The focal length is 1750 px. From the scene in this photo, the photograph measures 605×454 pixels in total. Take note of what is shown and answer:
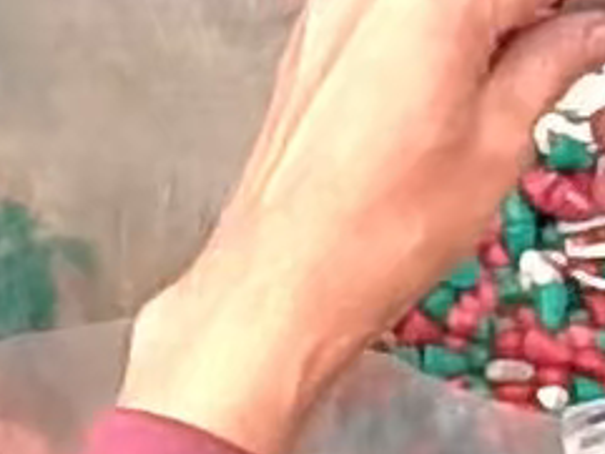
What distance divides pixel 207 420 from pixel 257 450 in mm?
13

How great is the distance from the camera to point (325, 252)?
376mm

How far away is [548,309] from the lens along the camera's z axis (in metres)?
0.62

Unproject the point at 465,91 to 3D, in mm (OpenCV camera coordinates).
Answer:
(36, -30, 387)

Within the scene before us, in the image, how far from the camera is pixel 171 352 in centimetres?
38.1

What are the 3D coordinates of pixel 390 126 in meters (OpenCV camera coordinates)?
(0.019, -0.022, 0.380)

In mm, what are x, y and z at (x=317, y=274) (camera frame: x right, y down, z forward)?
(3, 10, 375)

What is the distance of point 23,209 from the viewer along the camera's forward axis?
649mm

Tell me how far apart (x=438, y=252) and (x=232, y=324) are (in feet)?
0.16

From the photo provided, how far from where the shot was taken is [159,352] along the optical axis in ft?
1.26

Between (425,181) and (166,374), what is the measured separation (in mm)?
70

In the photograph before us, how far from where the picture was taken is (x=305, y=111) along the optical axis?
1.284ft

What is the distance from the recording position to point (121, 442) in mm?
371

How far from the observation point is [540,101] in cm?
41.4

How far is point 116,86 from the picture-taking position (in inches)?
25.90

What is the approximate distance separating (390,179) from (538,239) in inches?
10.21
